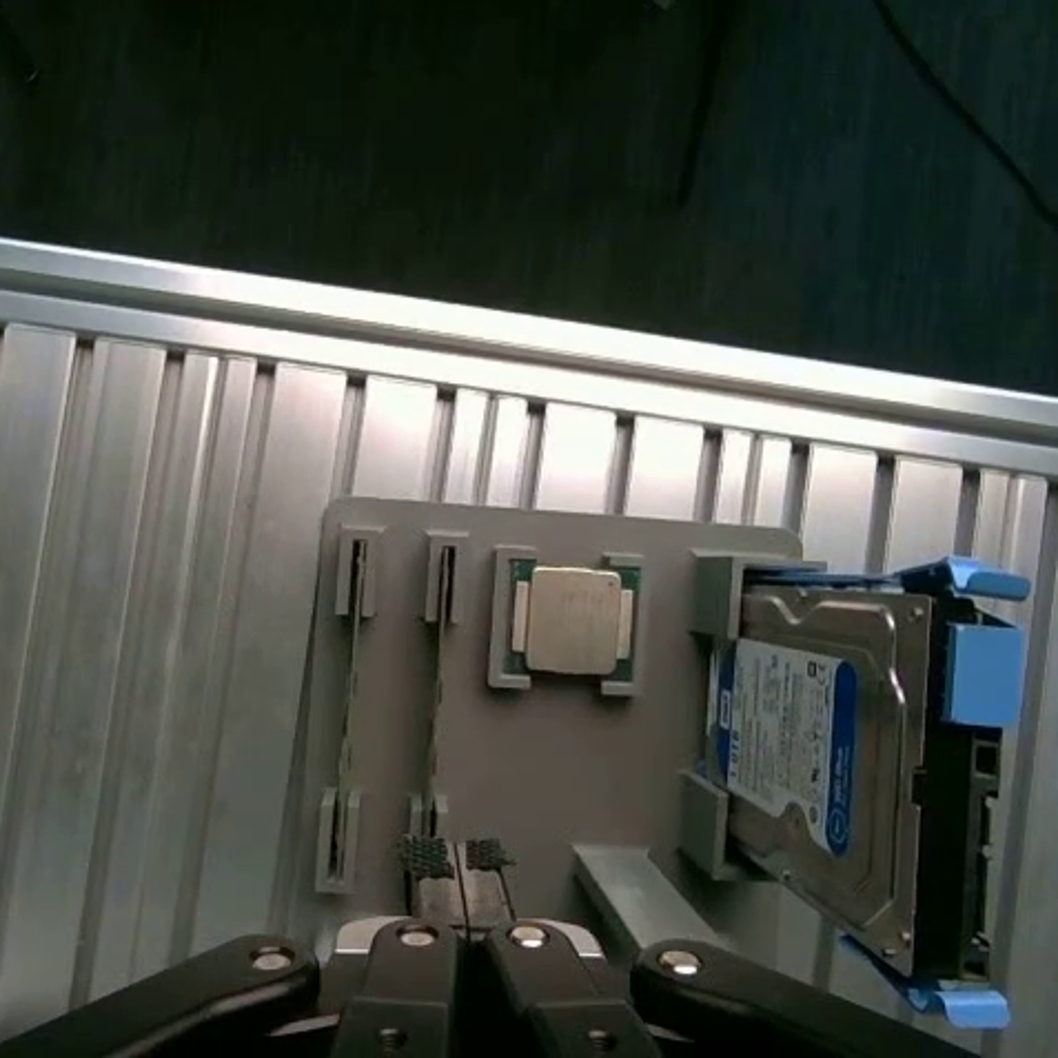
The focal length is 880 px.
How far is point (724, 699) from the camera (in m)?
0.350
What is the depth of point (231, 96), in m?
1.267
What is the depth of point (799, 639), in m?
0.293
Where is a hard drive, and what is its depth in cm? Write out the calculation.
Pixel: (863, 792)
Opposite edges: (843, 930), (860, 591)
Apparent size = sqrt((860 - 843)^2 + (930 - 591)^2) = 339 px
Real size: about 10.0 cm
Distance = focal length * real size / apparent size = 880 * 10.0 / 339 = 26.0 cm
